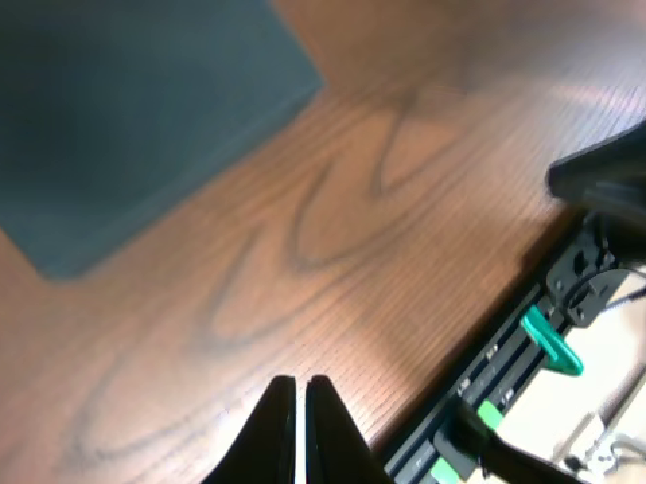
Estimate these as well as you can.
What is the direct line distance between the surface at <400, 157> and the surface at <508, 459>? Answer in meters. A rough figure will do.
0.25 m.
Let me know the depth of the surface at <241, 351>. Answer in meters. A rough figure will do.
0.34 m.
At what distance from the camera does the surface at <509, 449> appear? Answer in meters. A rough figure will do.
0.32 m.
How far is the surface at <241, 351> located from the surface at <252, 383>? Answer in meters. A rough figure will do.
0.03 m.
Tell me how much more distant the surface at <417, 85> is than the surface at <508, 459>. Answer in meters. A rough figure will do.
0.09 m.
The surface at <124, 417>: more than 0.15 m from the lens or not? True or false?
True.
